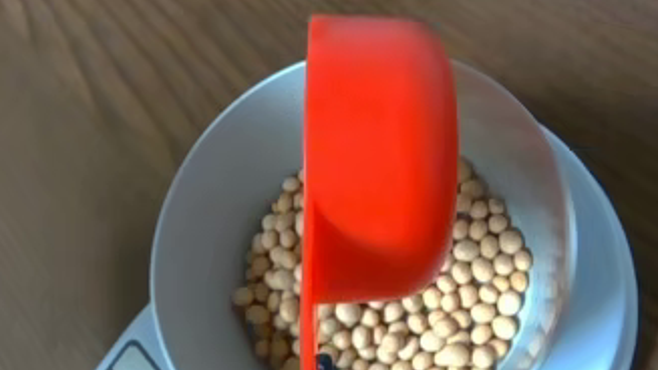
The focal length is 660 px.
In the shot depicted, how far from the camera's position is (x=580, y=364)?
18.7 cm

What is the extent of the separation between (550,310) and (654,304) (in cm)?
7.5

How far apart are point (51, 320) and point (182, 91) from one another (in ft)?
0.420

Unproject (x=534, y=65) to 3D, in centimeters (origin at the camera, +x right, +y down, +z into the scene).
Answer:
(8.1, -4.7, 26.8)

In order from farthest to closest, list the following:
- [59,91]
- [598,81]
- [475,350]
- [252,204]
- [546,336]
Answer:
[59,91], [598,81], [252,204], [475,350], [546,336]

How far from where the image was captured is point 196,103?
319 mm

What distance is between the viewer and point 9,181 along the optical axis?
34.4cm

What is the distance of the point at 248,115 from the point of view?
206 millimetres

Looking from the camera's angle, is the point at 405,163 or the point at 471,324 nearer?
the point at 405,163

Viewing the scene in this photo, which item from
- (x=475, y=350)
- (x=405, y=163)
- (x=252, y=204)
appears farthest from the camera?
(x=252, y=204)

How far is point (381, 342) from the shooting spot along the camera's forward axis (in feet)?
0.650

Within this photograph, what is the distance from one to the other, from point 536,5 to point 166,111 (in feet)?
0.574

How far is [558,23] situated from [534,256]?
0.389 ft

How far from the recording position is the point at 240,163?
8.41 inches

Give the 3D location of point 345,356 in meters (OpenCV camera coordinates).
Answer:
(0.005, 0.054, 0.200)

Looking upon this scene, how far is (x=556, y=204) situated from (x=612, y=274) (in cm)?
4.3

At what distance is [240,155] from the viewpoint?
0.212m

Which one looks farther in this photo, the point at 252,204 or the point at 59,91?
the point at 59,91

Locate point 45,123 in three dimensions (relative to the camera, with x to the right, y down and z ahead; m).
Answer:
(-0.153, -0.033, 0.350)

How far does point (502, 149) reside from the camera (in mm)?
189

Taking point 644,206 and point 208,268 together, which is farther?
point 644,206

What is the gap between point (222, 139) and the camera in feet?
0.677

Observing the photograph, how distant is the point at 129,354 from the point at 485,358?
0.481 feet
